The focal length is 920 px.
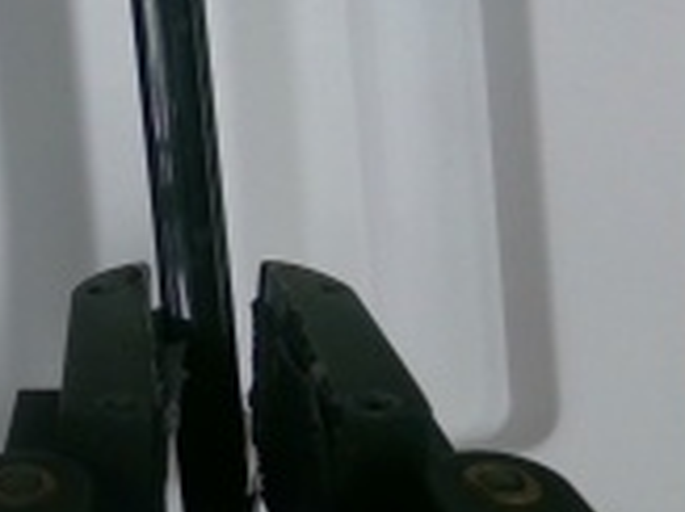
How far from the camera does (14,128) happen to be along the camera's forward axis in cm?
11.5

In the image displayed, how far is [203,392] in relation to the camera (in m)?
0.09

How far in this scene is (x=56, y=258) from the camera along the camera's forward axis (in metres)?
0.12

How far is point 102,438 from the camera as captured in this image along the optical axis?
0.07 metres

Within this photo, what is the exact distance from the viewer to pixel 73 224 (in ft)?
0.39

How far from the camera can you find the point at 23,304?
0.380 ft
